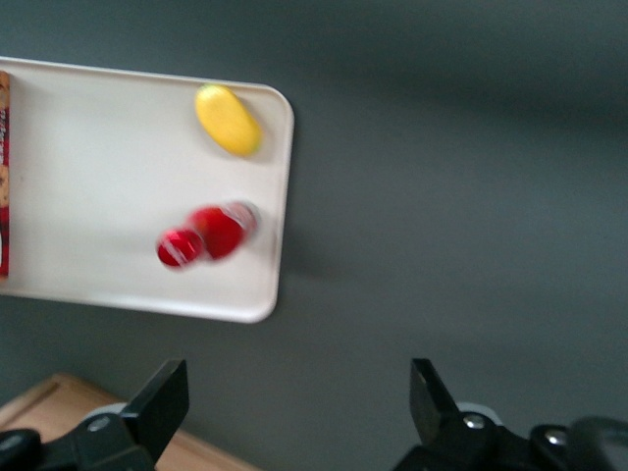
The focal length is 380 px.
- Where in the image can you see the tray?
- (99, 185)
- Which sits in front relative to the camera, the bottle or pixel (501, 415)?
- The bottle
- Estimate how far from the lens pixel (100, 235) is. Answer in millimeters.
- About 447 millimeters
